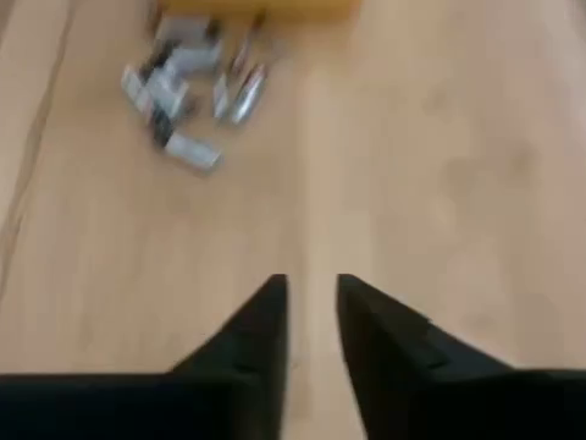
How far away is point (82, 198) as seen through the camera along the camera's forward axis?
25.6cm

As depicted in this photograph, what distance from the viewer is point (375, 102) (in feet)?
1.061

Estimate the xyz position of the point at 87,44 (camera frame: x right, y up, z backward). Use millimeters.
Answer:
(-161, 137, -300)

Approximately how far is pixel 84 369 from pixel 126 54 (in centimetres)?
23.1

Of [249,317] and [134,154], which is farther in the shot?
[134,154]

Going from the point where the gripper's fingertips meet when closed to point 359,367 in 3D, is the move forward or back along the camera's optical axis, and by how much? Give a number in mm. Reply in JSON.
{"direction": "back", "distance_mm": 22}

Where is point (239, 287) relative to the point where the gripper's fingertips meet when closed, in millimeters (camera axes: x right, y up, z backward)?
(-39, -24, -143)

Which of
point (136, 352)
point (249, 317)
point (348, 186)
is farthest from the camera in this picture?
point (348, 186)

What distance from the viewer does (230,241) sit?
0.860ft

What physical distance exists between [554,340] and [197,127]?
290mm

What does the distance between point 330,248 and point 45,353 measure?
0.609 feet

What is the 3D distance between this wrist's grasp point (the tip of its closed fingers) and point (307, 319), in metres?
0.149

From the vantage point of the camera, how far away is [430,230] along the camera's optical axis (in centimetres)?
28.9

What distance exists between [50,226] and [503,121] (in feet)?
1.161

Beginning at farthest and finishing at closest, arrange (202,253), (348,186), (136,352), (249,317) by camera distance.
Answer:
(348,186) > (202,253) > (136,352) > (249,317)

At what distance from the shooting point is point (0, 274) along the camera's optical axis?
0.231 metres

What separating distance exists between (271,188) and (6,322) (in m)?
0.184

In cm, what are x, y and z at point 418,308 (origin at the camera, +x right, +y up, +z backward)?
(8.3, -5.9, -26.7)

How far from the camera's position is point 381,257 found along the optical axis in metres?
0.276

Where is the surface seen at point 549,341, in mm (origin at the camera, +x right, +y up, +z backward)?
(173, -82, -273)

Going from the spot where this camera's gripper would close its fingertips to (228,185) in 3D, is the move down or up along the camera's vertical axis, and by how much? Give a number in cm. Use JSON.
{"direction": "up", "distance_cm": 4.4}

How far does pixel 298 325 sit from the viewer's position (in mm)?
250

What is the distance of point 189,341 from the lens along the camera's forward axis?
23.6 cm

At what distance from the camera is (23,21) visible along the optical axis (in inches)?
11.75

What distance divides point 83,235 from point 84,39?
0.163 m

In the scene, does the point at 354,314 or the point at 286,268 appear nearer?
the point at 354,314
